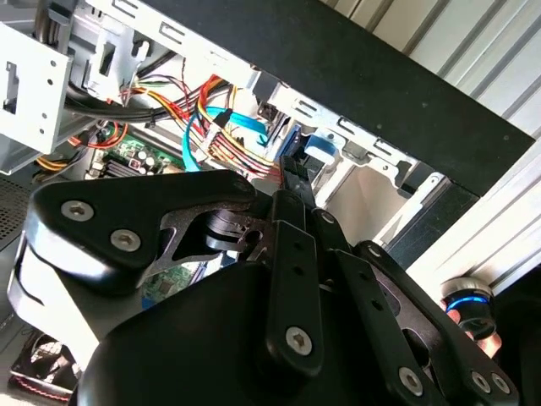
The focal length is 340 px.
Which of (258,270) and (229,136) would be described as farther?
(229,136)

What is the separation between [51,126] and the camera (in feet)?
0.604

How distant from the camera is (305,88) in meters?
0.153

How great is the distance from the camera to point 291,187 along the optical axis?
0.471 feet

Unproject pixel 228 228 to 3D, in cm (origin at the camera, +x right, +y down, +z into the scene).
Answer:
(-1.3, 0.9, 11.1)

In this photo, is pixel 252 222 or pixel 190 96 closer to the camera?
pixel 252 222

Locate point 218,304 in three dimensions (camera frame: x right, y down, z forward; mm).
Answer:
(-11, 22, 73)

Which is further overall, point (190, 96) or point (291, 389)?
point (190, 96)

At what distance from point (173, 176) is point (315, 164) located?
0.365 feet

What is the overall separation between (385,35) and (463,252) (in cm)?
27.6

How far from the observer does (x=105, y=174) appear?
14.27 inches

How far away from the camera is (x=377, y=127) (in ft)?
0.524

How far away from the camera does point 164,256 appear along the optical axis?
0.095 metres

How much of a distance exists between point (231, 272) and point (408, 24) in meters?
0.299

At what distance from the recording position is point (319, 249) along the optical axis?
0.116 meters

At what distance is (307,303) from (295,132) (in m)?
0.135

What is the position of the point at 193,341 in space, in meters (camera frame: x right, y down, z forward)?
(-0.014, 0.026, 0.062)

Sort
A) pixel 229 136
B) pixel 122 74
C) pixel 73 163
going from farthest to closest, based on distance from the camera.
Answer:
pixel 73 163 > pixel 122 74 > pixel 229 136

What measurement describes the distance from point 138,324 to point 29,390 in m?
0.391

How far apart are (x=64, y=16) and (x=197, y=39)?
2.39 inches

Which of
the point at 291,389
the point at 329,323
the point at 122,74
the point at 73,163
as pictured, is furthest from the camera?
the point at 73,163

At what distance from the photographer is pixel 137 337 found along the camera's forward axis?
0.190ft

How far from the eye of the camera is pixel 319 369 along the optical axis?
0.061 m
